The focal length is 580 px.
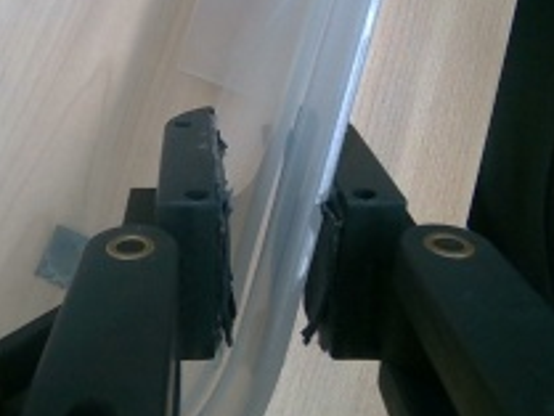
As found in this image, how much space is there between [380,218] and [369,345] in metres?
0.021

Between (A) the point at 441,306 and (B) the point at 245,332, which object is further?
(B) the point at 245,332

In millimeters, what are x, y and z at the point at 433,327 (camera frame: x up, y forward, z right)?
(-14, 69, 18)

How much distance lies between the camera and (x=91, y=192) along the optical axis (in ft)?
0.535

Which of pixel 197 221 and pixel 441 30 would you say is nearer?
pixel 197 221

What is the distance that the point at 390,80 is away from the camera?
19.2 cm

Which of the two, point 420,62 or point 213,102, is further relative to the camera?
point 420,62

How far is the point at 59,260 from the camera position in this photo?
160mm

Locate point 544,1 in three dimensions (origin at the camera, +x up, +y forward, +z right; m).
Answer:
(0.084, 0.239, 0.107)

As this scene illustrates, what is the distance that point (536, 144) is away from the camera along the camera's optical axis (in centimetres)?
22.9

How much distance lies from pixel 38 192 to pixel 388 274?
0.111 metres

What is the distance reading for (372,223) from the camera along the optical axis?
86 millimetres

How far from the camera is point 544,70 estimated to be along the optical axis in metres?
0.231

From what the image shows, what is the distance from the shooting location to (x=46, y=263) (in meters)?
0.158

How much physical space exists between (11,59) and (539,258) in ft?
0.646

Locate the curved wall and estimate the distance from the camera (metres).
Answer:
(282, 178), 0.090 metres

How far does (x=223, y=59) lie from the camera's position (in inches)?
6.96

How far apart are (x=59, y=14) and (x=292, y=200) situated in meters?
0.116
